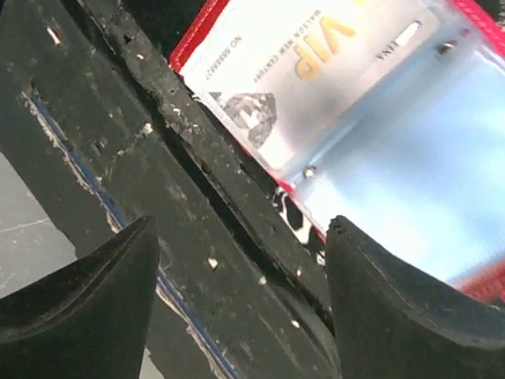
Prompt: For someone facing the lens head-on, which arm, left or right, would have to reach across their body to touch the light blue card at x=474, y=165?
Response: right

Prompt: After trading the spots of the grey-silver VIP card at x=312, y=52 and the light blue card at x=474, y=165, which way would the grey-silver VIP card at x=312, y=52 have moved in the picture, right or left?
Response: right

